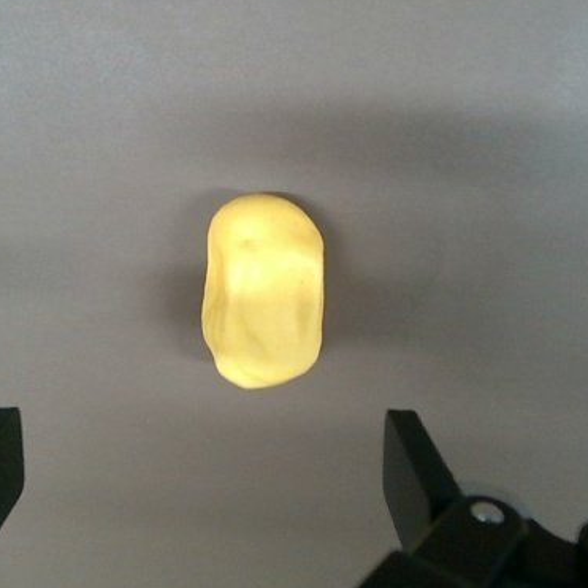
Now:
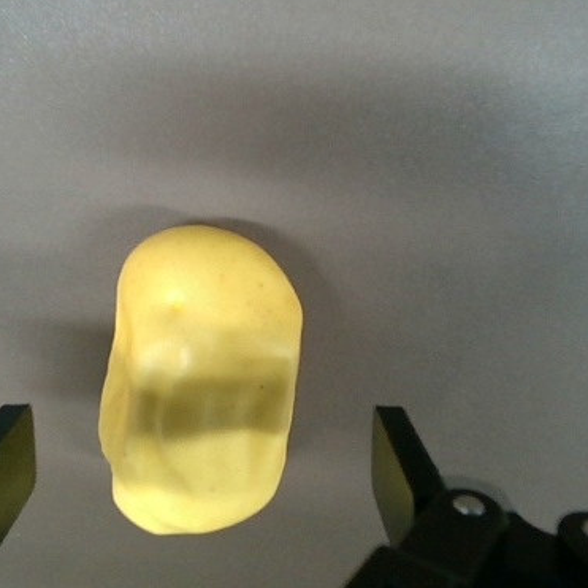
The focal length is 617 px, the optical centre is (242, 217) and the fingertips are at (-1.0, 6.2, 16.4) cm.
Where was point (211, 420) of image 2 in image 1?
[274, 307]
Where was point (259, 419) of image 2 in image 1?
[302, 303]
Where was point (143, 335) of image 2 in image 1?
[230, 257]
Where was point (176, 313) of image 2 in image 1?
[252, 245]
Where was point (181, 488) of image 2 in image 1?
[259, 349]
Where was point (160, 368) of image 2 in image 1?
[242, 277]
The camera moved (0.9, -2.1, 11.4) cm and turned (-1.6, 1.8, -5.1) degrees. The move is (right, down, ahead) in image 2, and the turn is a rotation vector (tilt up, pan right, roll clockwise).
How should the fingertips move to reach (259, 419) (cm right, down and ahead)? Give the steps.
Match in image 1: (302, 303)
Lens distortion: small
Corrected for the turn = (302, 303) rotated by (1.6, -1.8, 5.1) degrees = (275, 289)
Disparity in y = 289 - 419 = -130 px
Pixels from centre = 289 - 217 = 72 px
Depth = (focal length · move down - pixels from centre · move ahead) / disparity = (617 · (-2.1) - 72 · 11.4) / (-130) = (-1295.7 - 820.8) / (-130) = -2116.5 / (-130) = 16.3 cm
Right of the camera = (x - centre x) · depth / focal length = (259 - 242) · 16.3 / 617 = 0.4 cm
Down from the camera = (y - centre y) · depth / focal length = (419 - 217) · 16.3 / 617 = 5.3 cm
Offset = (right, down, depth) - fingertips = (0.4, 5.3, 16.3) - (-1.0, 6.2, 16.4) = (1.4, -0.9, -0.1) cm
Between the fingers? yes
